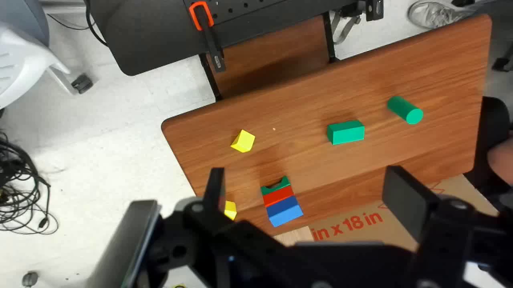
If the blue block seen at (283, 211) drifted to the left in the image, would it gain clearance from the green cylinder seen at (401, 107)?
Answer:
yes
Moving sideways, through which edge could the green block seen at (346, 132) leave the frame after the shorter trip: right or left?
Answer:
right
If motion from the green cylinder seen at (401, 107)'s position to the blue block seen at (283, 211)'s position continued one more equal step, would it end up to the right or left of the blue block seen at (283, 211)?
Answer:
left
